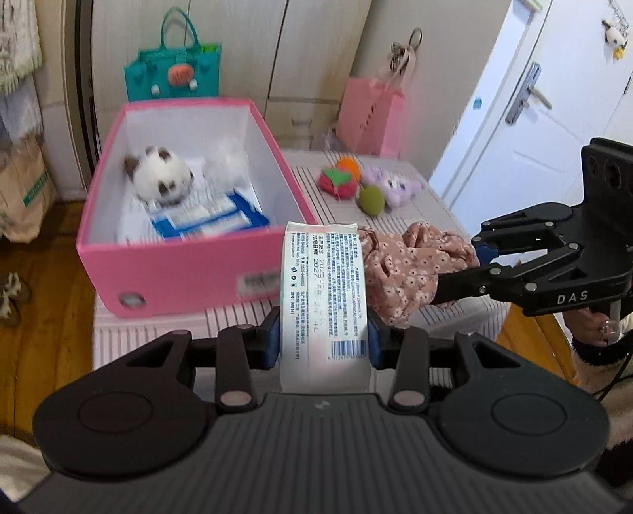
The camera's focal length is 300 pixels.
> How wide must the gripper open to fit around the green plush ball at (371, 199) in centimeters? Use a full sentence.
A gripper closing on the green plush ball at (371, 199) needs an opening of about 4.7cm.
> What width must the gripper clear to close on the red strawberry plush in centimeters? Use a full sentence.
Side to side, the width of the red strawberry plush is about 4.4cm.
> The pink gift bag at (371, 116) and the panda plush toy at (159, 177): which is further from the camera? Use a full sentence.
Between the pink gift bag at (371, 116) and the panda plush toy at (159, 177), the more distant from the lens is the pink gift bag.
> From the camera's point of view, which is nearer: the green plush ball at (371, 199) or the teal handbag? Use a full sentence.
Between the teal handbag and the green plush ball at (371, 199), the nearer to the camera turns out to be the green plush ball.
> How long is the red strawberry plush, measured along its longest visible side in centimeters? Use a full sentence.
The length of the red strawberry plush is about 6.3cm.
